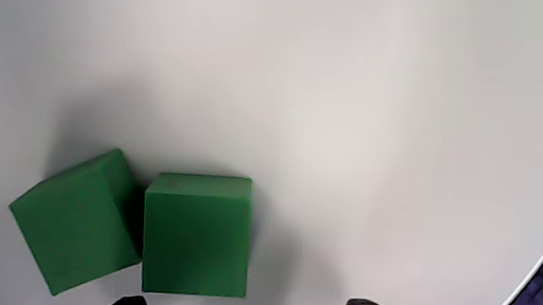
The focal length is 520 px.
(1) For the matte green cube at (197, 230), is its width over 2 inches? True or false?
Solution: false
(2) The matte green cube at (197, 230) is how far from the camera (inches)?
Solution: 4.0 inches
